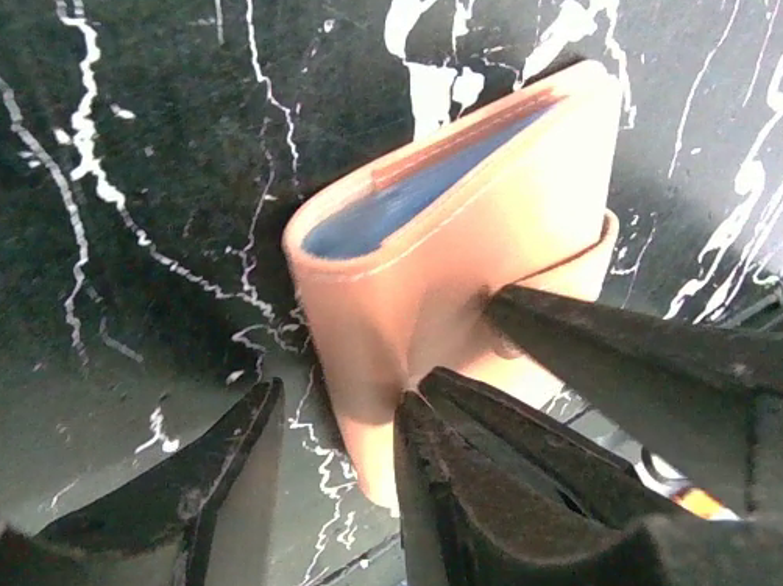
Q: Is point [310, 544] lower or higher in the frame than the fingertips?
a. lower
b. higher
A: a. lower
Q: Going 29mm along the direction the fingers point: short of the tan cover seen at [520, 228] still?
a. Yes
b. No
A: b. No
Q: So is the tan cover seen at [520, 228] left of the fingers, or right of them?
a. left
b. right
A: b. right
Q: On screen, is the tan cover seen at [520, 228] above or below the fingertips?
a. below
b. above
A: b. above
